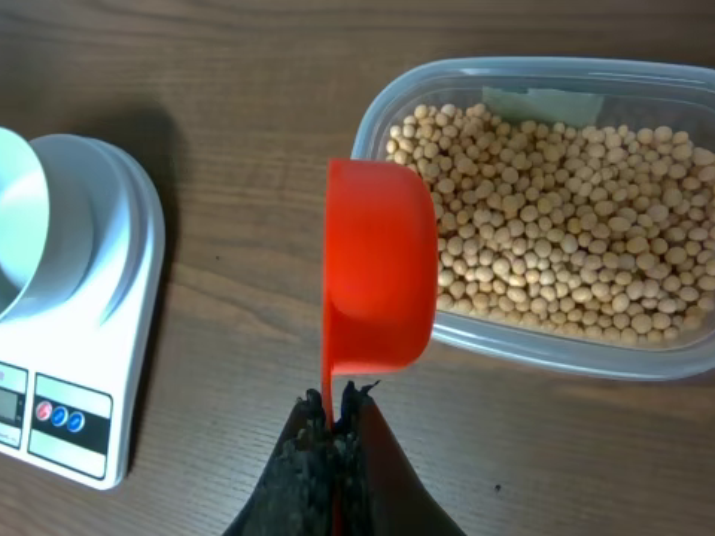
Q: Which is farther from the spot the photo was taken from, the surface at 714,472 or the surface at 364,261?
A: As for the surface at 714,472 and the surface at 364,261, the farther away is the surface at 714,472.
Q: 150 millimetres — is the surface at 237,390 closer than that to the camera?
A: Nope.
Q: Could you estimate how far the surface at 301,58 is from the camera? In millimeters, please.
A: The distance between the camera and the surface at 301,58 comes out to 309 millimetres.
